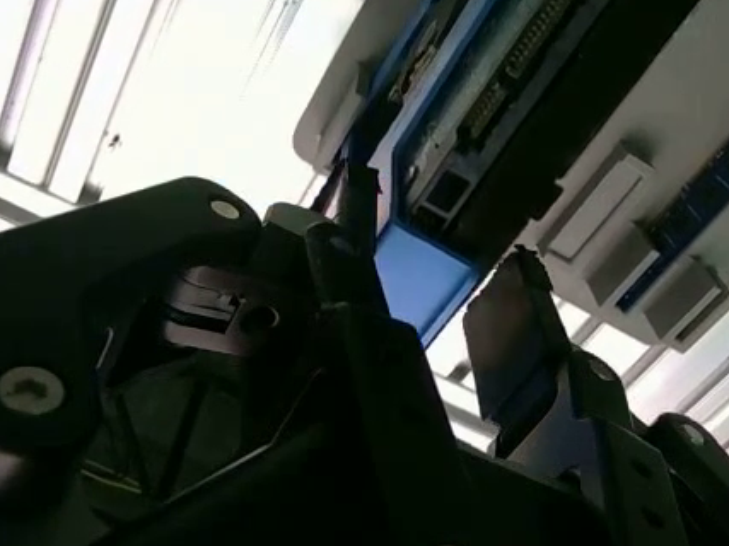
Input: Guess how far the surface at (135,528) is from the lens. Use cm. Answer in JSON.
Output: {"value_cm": 6.3}
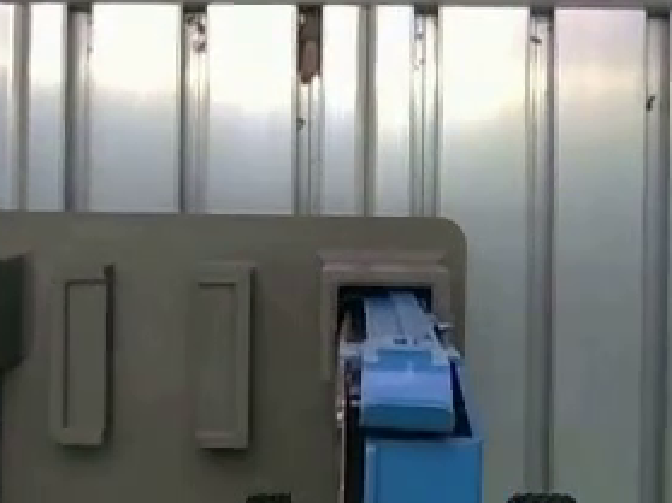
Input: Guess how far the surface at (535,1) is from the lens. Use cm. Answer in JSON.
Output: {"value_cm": 32.3}
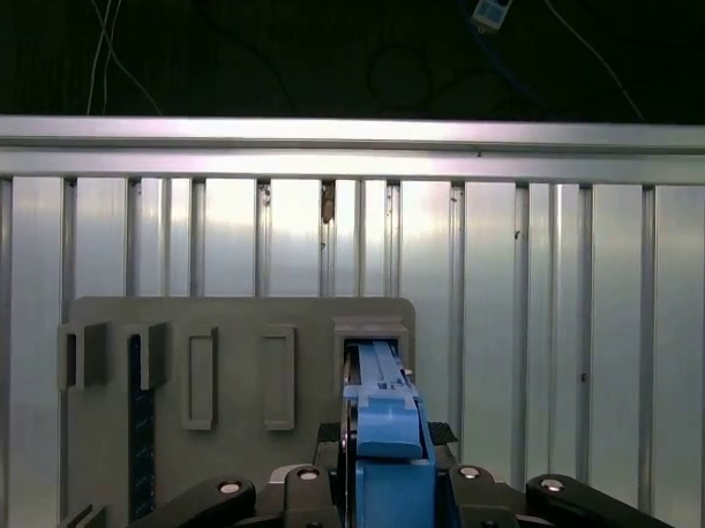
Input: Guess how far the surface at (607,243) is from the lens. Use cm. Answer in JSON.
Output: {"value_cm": 28.3}
